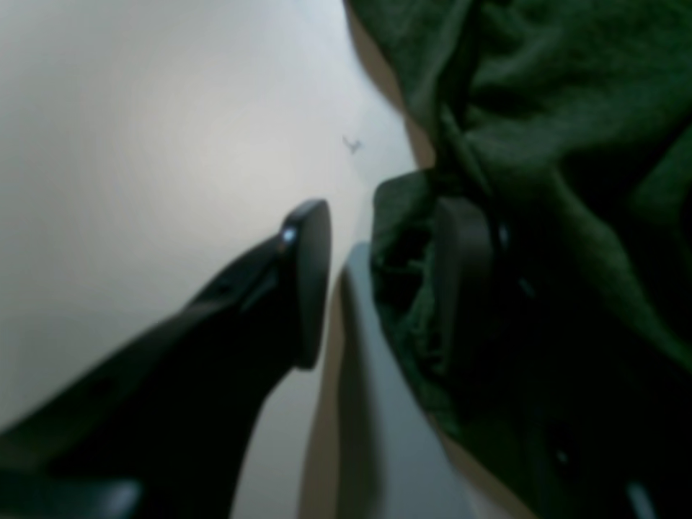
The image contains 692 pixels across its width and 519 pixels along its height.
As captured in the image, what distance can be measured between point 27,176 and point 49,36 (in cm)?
5.9

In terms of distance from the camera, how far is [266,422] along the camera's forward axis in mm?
121

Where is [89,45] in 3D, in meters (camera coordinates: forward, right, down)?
(0.165, -0.098, -0.083)

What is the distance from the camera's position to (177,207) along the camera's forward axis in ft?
0.463

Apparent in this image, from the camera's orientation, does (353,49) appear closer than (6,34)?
Yes

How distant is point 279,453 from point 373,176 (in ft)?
0.290

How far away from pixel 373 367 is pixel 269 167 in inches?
2.87

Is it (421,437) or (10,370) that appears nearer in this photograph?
(421,437)

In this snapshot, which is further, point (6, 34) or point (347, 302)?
point (6, 34)

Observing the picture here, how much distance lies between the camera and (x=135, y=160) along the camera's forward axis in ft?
0.490

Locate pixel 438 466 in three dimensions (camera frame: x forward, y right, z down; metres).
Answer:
(0.105, 0.026, 0.057)

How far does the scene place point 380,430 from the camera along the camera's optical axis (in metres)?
0.111

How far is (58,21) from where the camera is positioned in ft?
0.562

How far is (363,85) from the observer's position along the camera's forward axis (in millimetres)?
129

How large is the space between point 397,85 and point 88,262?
0.122 metres

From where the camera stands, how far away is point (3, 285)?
0.157 meters

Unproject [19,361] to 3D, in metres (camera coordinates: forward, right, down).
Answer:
(0.149, -0.112, 0.035)

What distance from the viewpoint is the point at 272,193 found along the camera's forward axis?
0.433ft

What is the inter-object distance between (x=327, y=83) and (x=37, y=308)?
12.8 cm

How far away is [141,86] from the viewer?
15.4cm

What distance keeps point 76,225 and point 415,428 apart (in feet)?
0.448
